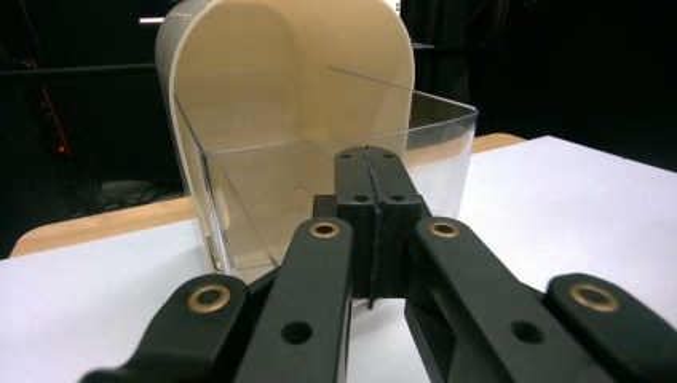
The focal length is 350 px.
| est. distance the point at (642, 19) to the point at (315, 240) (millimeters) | 1336 |
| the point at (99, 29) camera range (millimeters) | 1527 |
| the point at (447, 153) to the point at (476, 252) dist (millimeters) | 85 |
